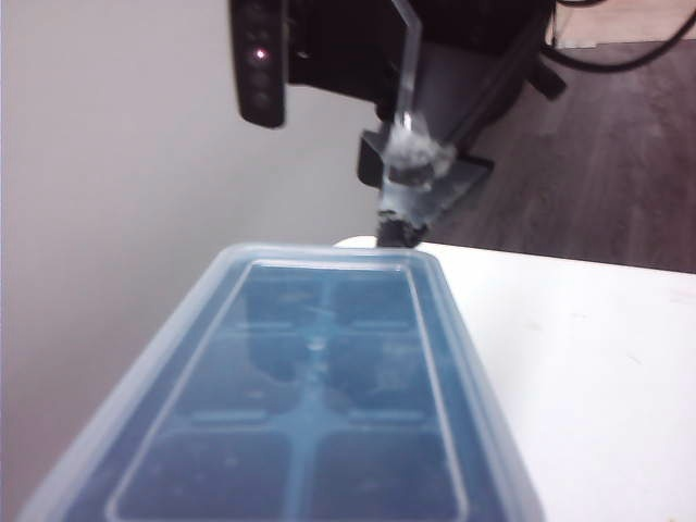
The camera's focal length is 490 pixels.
**Question:** quick q: the spot at pixel <200, 258> under 120 centimeters from the cam?
A: No
B: Yes
**Answer:** B

**Question:** The spot at pixel <149, 493> or the spot at pixel <274, 263>, which one's closer?
A: the spot at pixel <274, 263>
B: the spot at pixel <149, 493>
**Answer:** B

**Question:** Length of the straight line joining the spot at pixel <663, 24> and the spot at pixel <624, 280>?
A: 294.9 centimeters
B: 154.6 centimeters
**Answer:** A

**Question:** Work out whether the spot at pixel <663, 24> or the spot at pixel <566, 486> is the more distant one.
A: the spot at pixel <663, 24>
B: the spot at pixel <566, 486>
**Answer:** A

**Question:** Next, the distance between the spot at pixel <274, 263> and the spot at pixel <200, 258>.
A: 76.9 centimeters
B: 16.9 centimeters
C: 36.1 centimeters
**Answer:** A

**Question:** Which one is more distant from the lens: the spot at pixel <222, 211> or the spot at pixel <624, 280>?
A: the spot at pixel <624, 280>
B: the spot at pixel <222, 211>
**Answer:** B

**Question:** How far does the spot at pixel <149, 493> sit from the spot at pixel <566, 486>?
A: 32.9 centimeters
B: 69.5 centimeters
**Answer:** A

